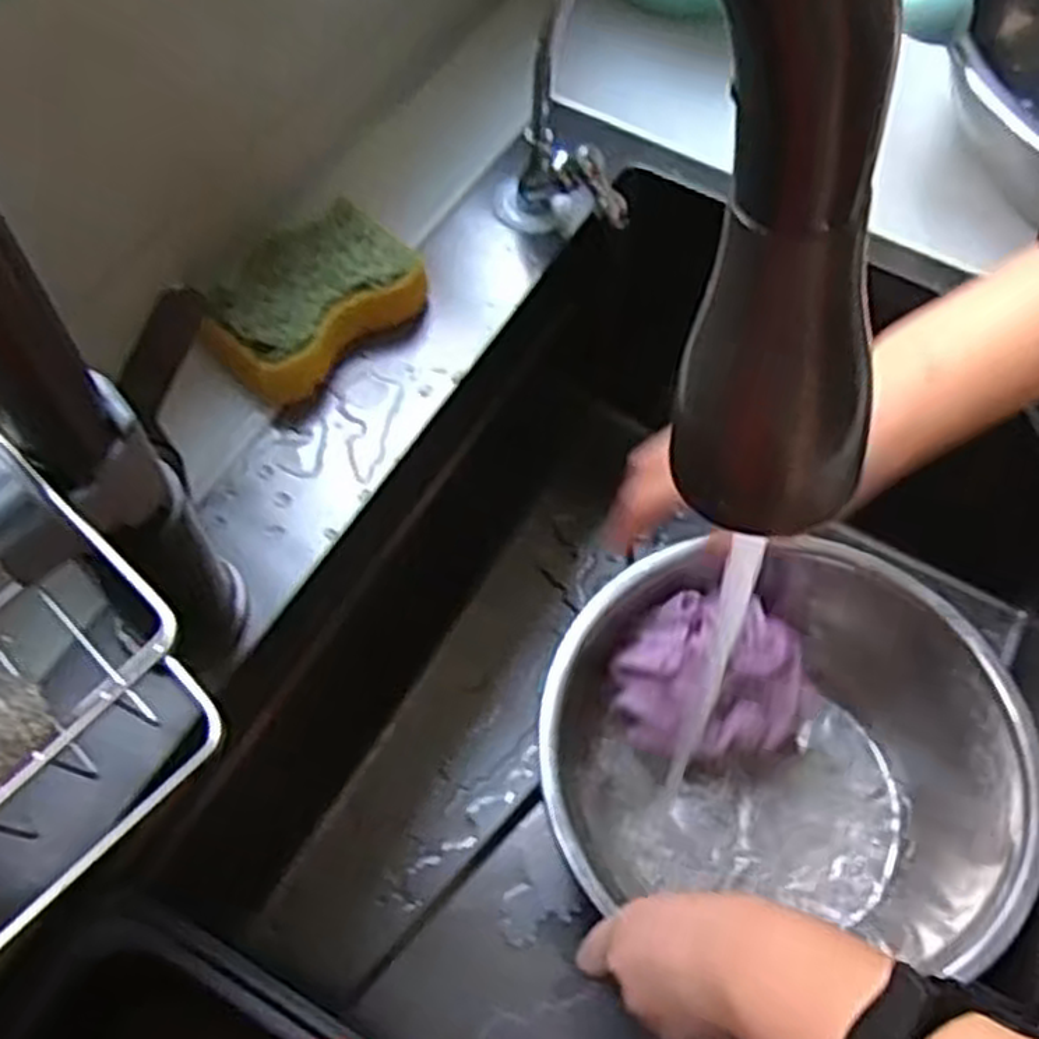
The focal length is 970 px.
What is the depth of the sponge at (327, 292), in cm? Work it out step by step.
Edge pixels: (224, 368), (398, 238)
Actual size ≈ 10.7 cm
Size in the image = sqrt((398 - 224)^2 + (368 - 238)^2) = 217 px
Depth = focal length * actual size / size in the image = 970 * 10.7 / 217 = 47.8 cm
